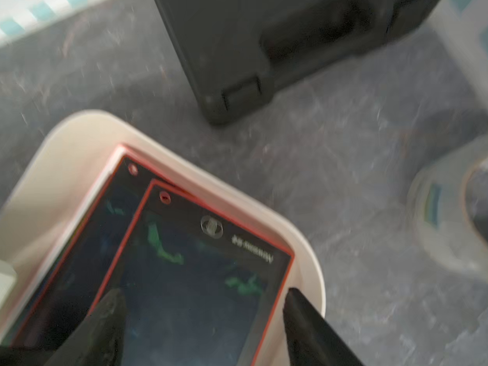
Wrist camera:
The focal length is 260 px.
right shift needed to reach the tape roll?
Yep.
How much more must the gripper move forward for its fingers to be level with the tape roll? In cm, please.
10.2 cm.
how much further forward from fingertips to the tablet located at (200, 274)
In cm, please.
11.0 cm.
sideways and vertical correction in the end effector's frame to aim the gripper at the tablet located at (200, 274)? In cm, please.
0.7 cm to the left and 10.6 cm down.
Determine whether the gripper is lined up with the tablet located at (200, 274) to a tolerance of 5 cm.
Nope.
